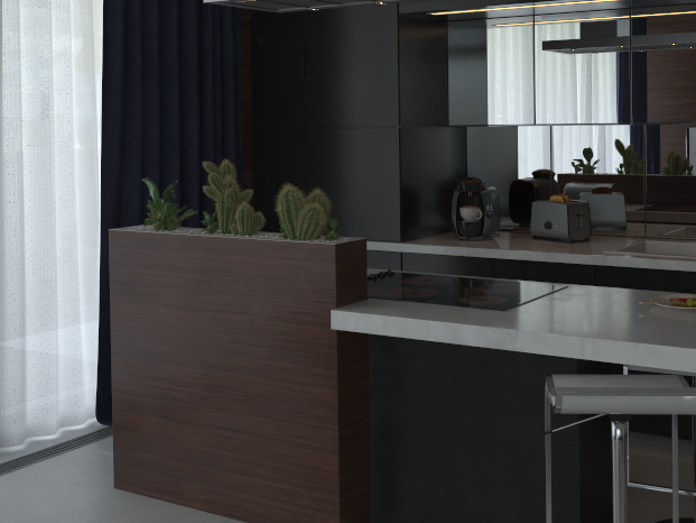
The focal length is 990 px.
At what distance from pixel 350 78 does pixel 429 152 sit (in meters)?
0.55

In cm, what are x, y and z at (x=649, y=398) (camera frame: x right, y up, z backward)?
(72, -33, -236)

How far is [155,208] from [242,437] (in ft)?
2.93

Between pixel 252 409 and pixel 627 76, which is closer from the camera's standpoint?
pixel 252 409

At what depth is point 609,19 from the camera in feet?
14.9

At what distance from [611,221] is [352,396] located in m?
2.15

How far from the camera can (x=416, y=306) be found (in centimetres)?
317

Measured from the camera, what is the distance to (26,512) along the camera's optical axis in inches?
145

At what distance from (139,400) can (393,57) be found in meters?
2.01

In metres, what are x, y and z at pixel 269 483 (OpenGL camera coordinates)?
(-0.26, -0.73, -3.43)

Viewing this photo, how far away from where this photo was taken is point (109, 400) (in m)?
4.74

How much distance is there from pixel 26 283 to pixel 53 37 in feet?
3.53

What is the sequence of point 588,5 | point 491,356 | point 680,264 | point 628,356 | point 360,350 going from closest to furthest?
1. point 628,356
2. point 491,356
3. point 360,350
4. point 680,264
5. point 588,5

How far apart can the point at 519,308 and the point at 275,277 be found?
0.81 metres

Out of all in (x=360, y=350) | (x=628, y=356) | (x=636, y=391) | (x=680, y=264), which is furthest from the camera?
(x=680, y=264)

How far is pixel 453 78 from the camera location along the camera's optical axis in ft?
16.6

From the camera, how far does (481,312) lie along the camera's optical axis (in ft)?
10.0

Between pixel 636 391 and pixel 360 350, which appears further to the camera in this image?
pixel 360 350

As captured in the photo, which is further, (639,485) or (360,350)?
(360,350)

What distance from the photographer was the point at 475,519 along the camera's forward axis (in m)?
3.19

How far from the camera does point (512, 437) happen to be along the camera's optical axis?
10.1 ft

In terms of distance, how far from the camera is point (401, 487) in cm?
334

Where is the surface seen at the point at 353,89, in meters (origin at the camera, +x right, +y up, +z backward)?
(0.03, 0.85, -4.87)
